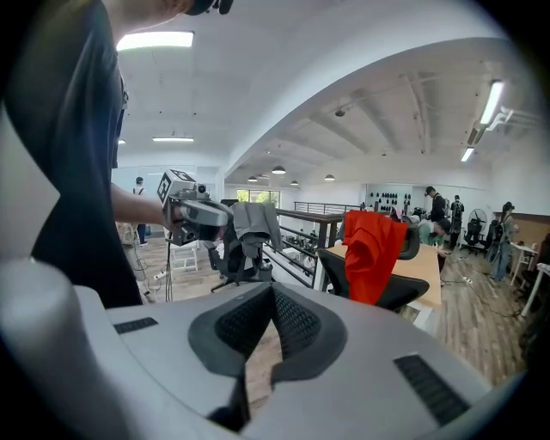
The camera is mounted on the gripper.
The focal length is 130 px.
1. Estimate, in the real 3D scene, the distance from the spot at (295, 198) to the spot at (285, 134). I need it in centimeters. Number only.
454.5
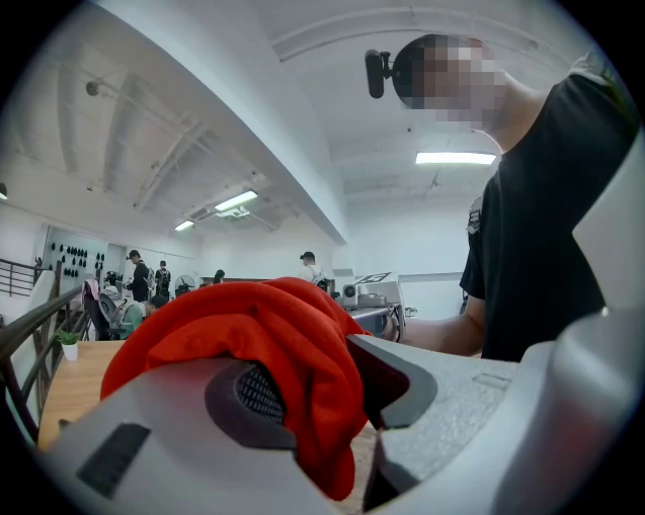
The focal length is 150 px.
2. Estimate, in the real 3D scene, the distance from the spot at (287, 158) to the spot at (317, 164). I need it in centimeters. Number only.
62.7
